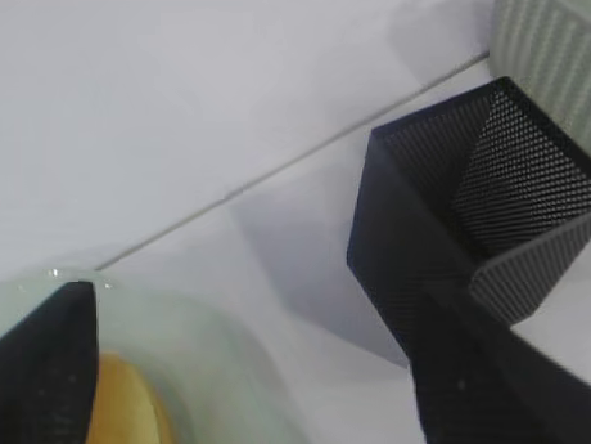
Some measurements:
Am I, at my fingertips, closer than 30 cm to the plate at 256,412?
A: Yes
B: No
A: Yes

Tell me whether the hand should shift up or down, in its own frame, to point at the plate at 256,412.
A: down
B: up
A: down

